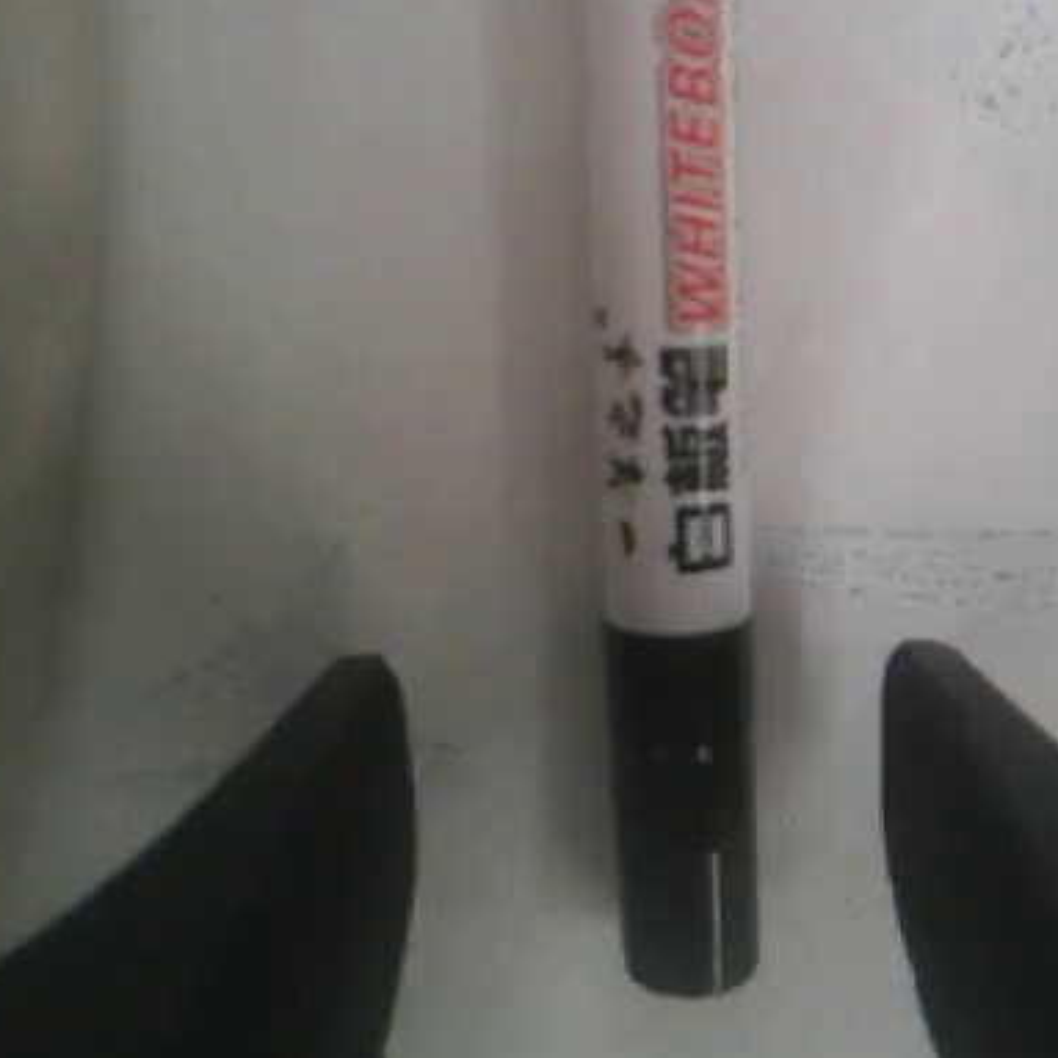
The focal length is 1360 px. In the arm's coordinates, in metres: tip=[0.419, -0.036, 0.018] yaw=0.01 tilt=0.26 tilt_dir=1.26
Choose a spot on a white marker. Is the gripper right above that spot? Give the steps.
White marker: pixel (675, 346)
Going straight down, the gripper lands at: (631, 757)
Error right in the picture ~ 0.002 m
Error up in the picture ~ 0.038 m
Picture right, in the arm's axes = (cos(yaw), sin(yaw)) = (cos(0.01), sin(0.01)) = (1.000, 0.010)
Picture up, in the arm's axes = (-sin(yaw), cos(yaw)) = (-0.010, 1.000)
Move = error right * picture right + error up * picture up = 0.002 * (1.000, 0.010) + 0.038 * (-0.010, 1.000) = (0.002, 0.038) m
Goal = tip + move = (0.419, -0.036) + (0.002, 0.038) = (0.421, 0.002) m
Length of the move = sqrt(0.002**2 + 0.038**2) = 0.038 m
Lined up (within 0.02 m)? 0.038 >= 0.02, so no
